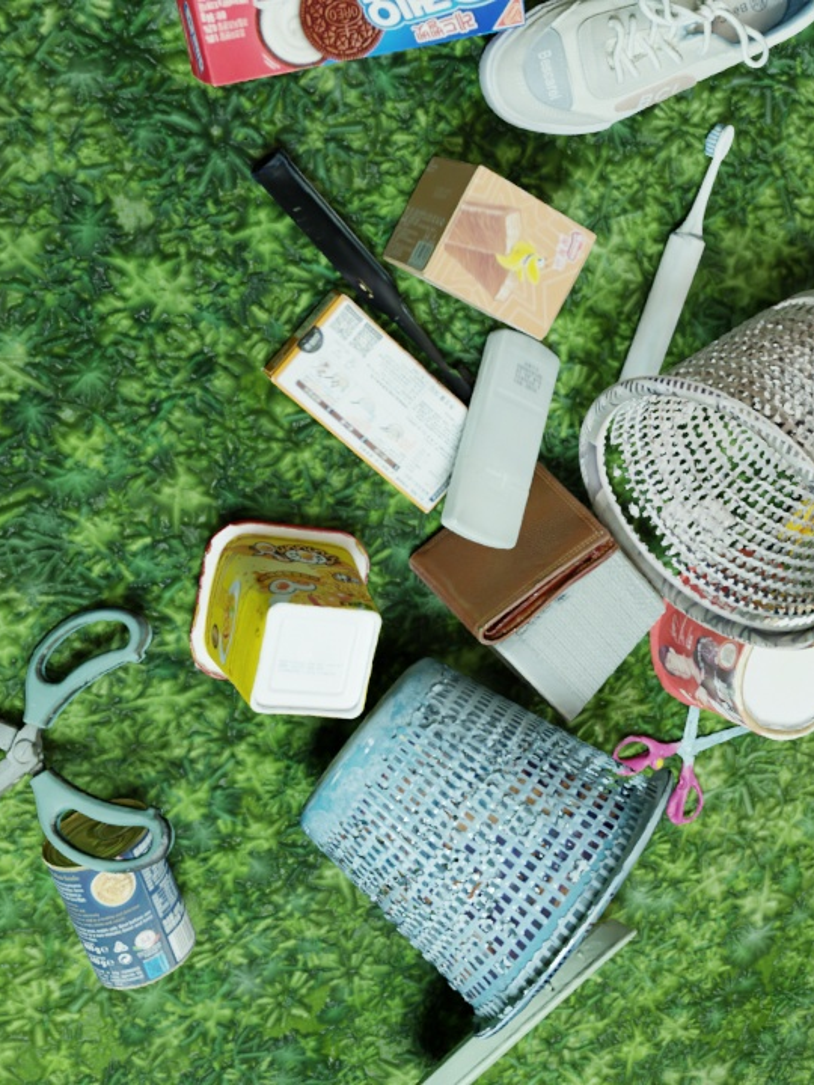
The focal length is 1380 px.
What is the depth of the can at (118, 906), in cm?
96.7
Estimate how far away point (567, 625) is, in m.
0.977
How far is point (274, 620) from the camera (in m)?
0.865
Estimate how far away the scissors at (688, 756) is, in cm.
115.2
